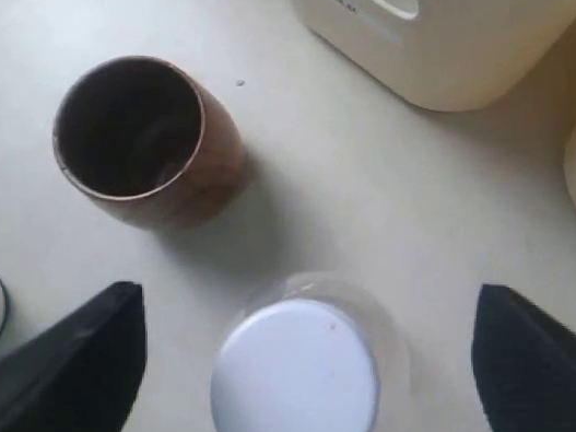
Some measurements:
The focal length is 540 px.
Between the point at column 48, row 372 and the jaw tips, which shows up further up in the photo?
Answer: the jaw tips
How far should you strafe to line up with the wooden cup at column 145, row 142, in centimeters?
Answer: 8.6 centimeters to the left
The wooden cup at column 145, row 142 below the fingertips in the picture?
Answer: no
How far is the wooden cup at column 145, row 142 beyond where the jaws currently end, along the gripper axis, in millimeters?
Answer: 169 millimeters
